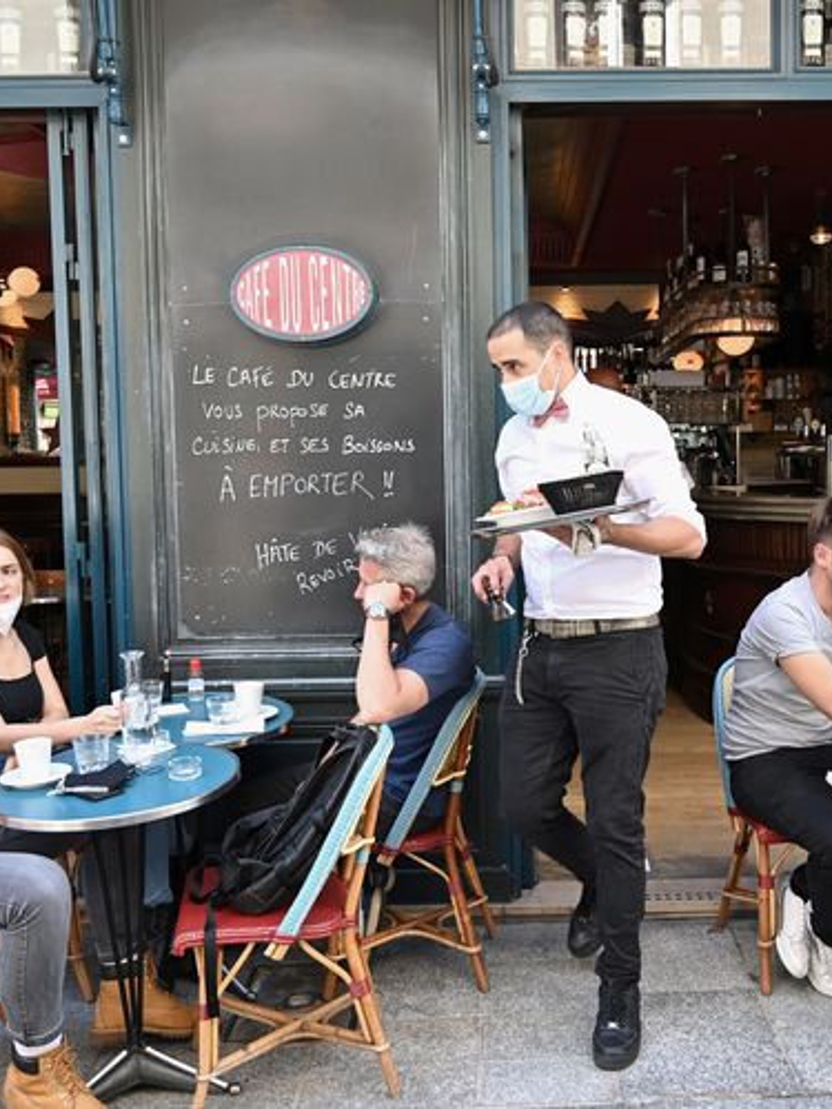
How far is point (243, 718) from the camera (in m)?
3.398
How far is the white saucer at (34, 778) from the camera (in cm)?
282.7
